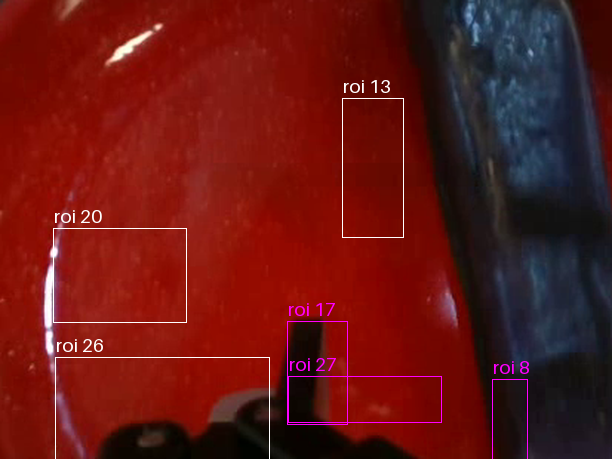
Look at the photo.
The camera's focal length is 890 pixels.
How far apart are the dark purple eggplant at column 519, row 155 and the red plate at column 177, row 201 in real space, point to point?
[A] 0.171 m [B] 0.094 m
[B]
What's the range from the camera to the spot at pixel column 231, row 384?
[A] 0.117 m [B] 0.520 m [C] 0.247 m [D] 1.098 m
[C]
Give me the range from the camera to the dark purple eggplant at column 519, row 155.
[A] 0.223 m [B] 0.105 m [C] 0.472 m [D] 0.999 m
[A]
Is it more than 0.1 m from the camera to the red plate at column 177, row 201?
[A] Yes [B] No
[A]
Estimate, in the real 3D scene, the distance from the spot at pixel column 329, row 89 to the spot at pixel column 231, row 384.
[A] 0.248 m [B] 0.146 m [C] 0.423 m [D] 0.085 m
[D]
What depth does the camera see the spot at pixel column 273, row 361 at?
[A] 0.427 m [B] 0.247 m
[B]
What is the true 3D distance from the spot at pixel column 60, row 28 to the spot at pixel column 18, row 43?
0.012 m
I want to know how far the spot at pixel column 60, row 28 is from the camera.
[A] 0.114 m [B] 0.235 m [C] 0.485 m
[B]
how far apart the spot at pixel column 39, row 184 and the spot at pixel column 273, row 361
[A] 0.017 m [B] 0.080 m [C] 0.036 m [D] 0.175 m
[B]
